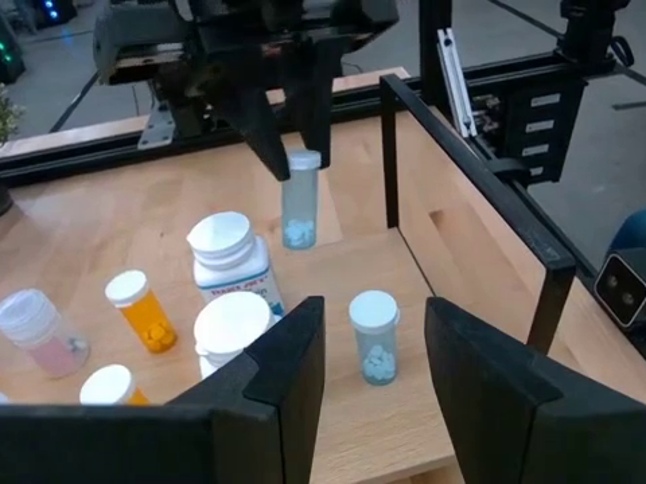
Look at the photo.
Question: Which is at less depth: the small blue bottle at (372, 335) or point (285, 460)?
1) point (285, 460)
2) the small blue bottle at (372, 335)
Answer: 1

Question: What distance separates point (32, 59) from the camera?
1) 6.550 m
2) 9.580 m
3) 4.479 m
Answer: 3

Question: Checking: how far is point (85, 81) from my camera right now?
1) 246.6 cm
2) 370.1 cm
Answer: 2

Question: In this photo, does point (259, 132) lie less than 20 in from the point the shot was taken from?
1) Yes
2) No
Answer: 1

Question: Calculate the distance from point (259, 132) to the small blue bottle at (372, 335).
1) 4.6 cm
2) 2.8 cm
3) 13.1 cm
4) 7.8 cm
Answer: 3

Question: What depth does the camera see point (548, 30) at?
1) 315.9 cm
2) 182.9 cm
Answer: 1

